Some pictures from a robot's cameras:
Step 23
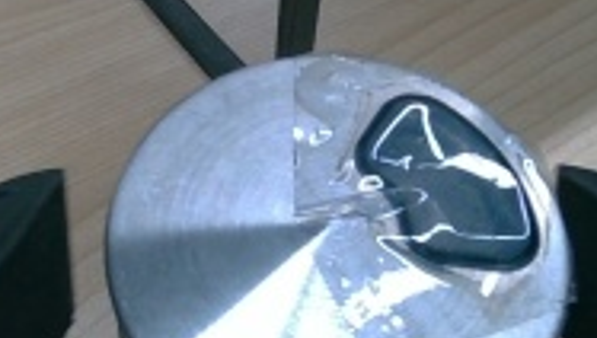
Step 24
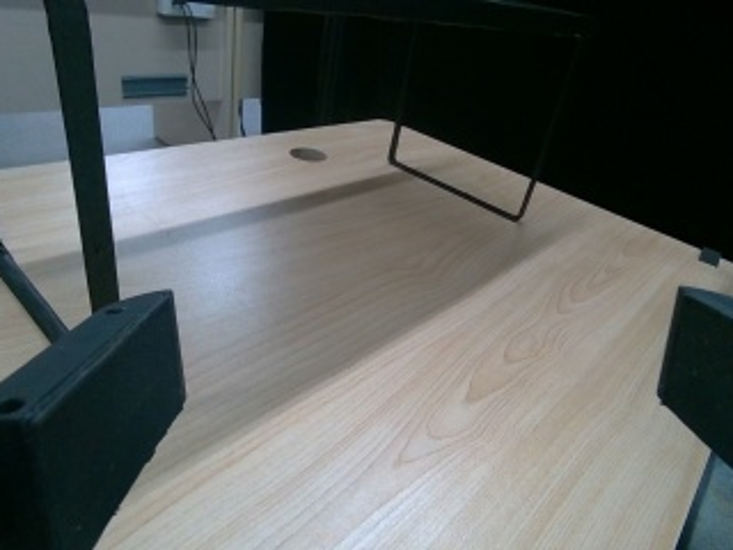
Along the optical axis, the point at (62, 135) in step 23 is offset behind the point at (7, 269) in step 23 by 26 centimetres.
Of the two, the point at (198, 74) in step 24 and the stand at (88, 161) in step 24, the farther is the point at (198, 74) in step 24.
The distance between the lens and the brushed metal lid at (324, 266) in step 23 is 8 centimetres.
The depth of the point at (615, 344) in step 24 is 50 centimetres.
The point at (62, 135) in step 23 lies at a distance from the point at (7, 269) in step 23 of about 28 centimetres.
